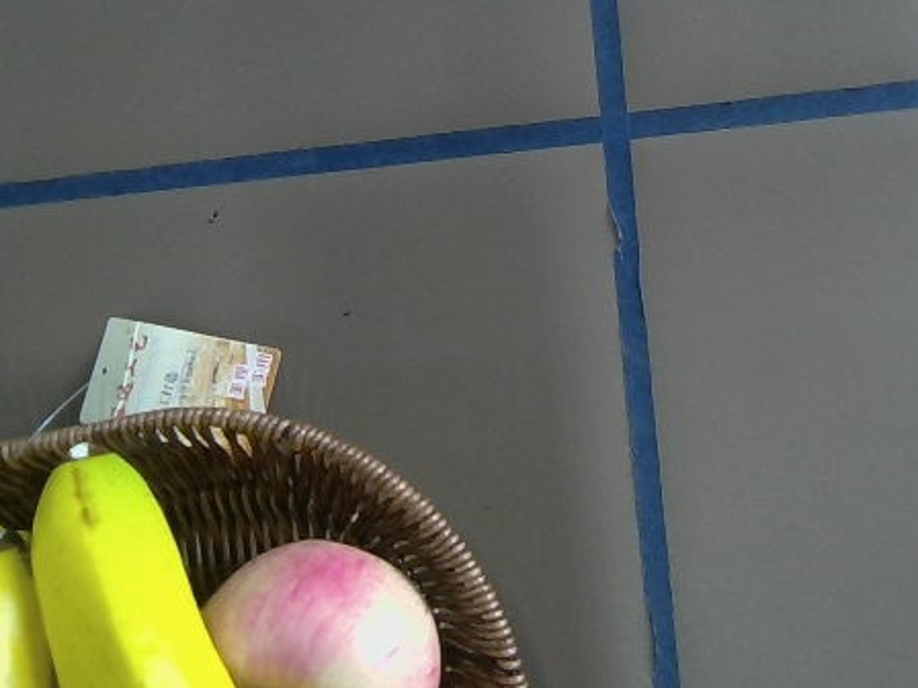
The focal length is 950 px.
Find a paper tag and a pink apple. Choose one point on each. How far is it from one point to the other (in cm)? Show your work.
Paper tag: pixel (181, 369), depth ≈ 36.2 cm
Pink apple: pixel (320, 643), depth ≈ 28.5 cm
Offset across the image ≈ 10.5 cm
Depth offset = 36.2 - 28.5 = 7.7 cm
Total distance = √(offset across the image² + depth offset²) = √(10.5² + 7.7²) = 13.0 cm
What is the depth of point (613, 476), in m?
0.356
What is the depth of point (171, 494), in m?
0.357
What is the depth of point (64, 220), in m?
0.376
